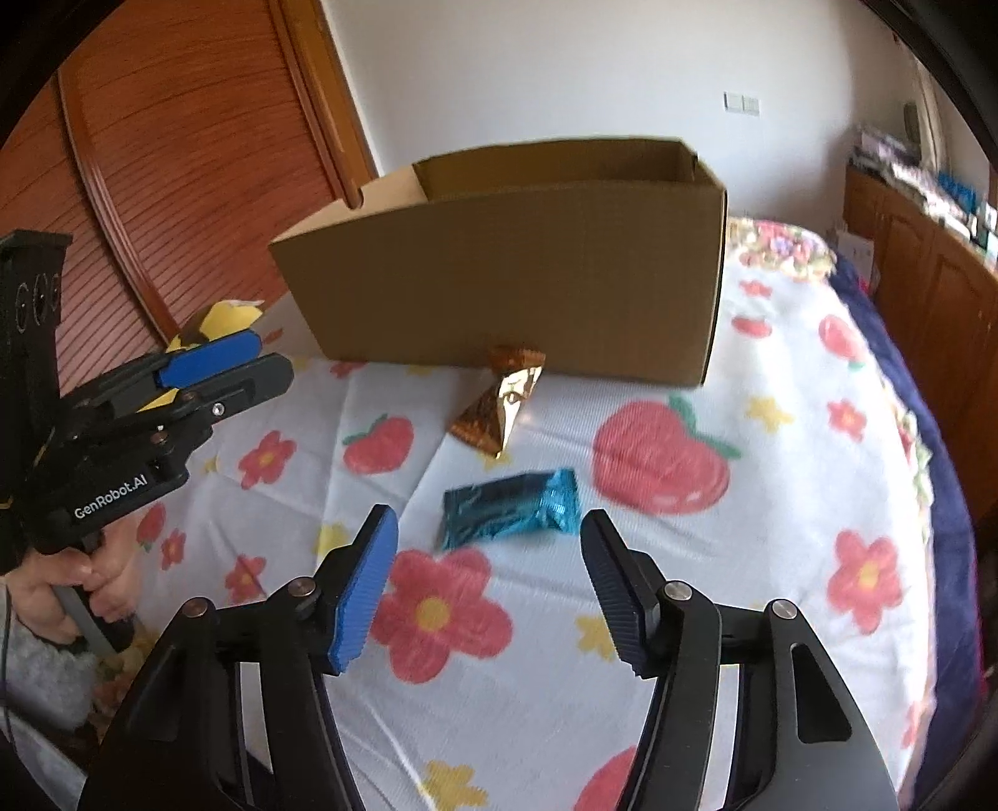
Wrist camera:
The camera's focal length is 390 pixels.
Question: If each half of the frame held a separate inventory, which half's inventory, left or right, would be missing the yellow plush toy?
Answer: right

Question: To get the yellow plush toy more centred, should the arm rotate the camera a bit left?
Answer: yes

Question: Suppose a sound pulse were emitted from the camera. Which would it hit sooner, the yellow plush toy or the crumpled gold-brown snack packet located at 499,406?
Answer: the crumpled gold-brown snack packet

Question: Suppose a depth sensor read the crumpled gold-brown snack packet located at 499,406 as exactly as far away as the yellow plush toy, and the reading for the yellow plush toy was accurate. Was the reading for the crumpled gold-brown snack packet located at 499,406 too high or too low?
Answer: too high

